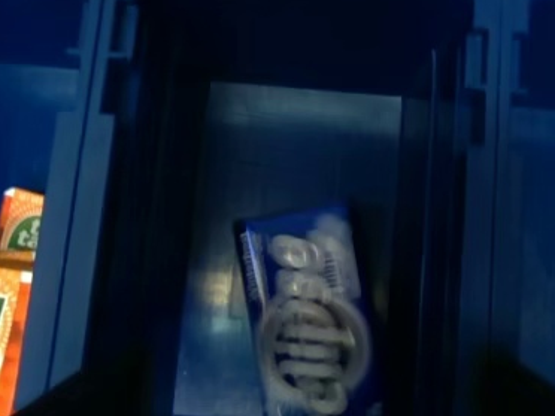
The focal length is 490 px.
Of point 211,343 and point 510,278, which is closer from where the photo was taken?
point 510,278

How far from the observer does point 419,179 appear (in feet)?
0.526

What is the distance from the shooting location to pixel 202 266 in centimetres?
19.4

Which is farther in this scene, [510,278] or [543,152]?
[543,152]

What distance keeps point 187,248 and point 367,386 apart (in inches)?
3.33

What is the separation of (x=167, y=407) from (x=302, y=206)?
0.089 meters

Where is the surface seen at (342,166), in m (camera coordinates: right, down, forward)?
(0.026, -0.017, 0.194)

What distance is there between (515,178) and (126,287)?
105 millimetres

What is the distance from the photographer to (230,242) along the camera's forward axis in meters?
0.194

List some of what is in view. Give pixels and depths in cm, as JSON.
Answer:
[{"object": "blue gum pack", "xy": [315, 331], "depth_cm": 14.7}]

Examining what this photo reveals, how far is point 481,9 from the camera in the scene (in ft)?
0.384

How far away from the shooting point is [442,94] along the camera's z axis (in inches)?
5.50

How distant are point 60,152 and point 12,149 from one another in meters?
0.099

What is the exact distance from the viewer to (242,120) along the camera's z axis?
19.8cm

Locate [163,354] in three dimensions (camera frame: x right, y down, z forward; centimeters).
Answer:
(-3.9, 5.0, 17.3)

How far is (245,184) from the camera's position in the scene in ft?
0.642

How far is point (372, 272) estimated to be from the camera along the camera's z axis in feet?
0.620

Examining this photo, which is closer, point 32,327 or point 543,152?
point 32,327
